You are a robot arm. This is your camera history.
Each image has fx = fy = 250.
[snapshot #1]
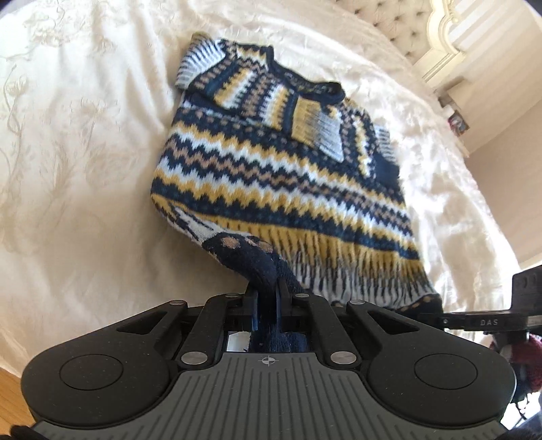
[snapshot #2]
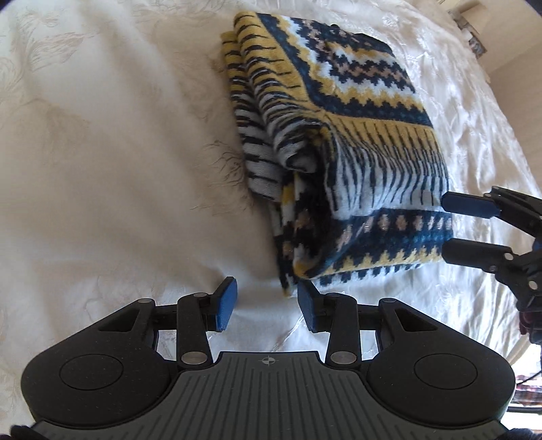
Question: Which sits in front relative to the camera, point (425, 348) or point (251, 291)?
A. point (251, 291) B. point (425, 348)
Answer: B

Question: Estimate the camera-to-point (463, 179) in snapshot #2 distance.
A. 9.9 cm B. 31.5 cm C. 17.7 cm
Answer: B

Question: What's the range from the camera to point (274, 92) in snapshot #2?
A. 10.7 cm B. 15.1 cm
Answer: B

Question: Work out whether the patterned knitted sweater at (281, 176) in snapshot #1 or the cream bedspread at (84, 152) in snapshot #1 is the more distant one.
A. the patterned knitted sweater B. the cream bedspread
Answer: A

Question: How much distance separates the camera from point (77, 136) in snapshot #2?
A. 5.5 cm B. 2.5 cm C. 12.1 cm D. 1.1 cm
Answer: C

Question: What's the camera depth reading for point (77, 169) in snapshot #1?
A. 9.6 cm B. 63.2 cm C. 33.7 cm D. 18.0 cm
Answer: D

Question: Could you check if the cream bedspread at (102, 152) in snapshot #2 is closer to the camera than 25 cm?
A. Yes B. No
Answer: A

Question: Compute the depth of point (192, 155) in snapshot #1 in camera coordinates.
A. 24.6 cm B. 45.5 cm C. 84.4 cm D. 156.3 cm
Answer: A

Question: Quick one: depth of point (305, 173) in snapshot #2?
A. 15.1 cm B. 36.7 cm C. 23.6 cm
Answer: A

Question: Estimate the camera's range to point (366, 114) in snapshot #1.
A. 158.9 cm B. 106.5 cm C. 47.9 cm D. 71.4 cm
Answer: C

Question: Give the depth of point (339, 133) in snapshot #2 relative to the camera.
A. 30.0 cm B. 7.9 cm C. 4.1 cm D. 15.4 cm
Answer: D

